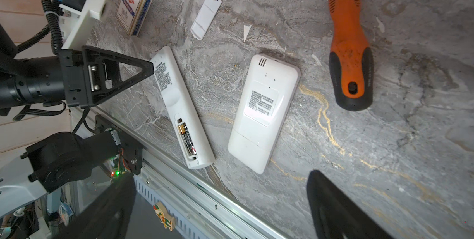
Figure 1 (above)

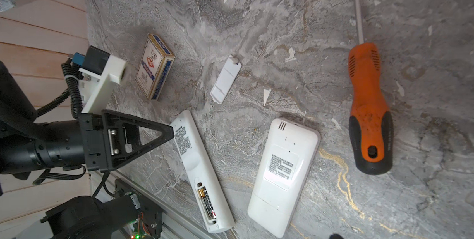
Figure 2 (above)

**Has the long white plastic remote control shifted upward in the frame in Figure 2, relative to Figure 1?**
no

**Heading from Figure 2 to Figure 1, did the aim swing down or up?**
down

